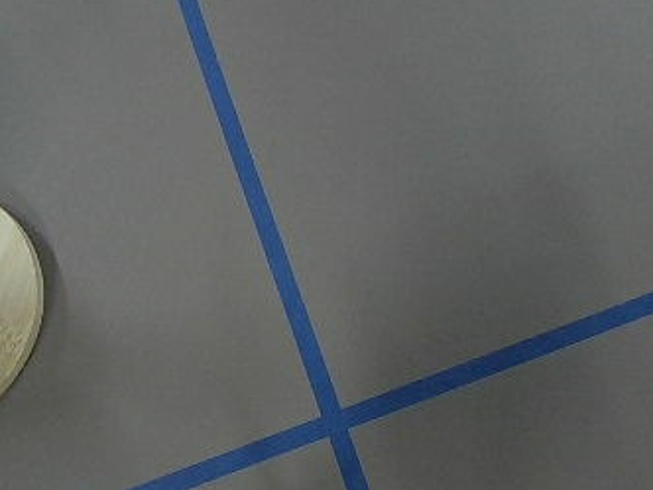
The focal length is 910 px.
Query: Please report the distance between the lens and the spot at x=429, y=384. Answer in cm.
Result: roughly 43.7 cm
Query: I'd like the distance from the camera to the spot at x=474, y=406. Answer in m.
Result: roughly 0.433 m
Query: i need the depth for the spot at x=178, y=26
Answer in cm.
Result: roughly 49.4 cm
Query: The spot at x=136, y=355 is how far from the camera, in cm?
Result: roughly 45.4 cm
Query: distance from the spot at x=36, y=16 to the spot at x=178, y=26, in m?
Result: roughly 0.078 m
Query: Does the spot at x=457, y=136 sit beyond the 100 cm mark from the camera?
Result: no
